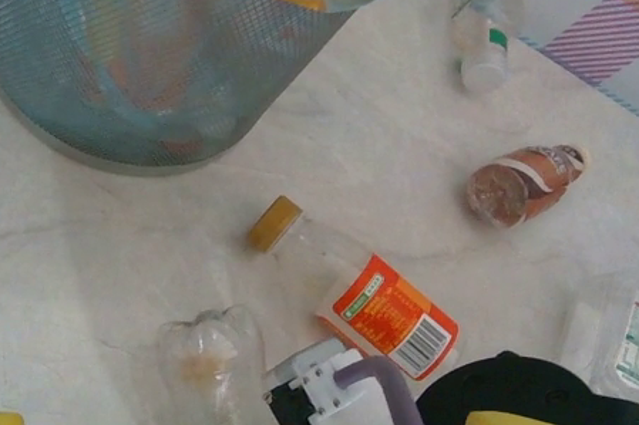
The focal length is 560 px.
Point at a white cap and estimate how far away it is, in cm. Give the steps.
Pixel: (484, 66)
Endpoints: (484, 46), (484, 93)
Span in the image = 93 − 46 = 47 px
Physical span ≈ 4.4 cm
Depth = focal length × physical span / span in the image = 560 × 4.4 / 47 = 52.4 cm
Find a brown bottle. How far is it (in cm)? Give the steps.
Pixel: (525, 182)
Endpoints: (514, 153), (543, 211)
Span in the image = √((543 − 514)² + (211 − 153)²) = 65 px
Physical span ≈ 5.5 cm
Depth = focal length × physical span / span in the image = 560 × 5.5 / 65 = 47.4 cm
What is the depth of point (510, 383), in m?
0.178
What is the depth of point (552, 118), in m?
0.594
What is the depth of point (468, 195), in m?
0.485
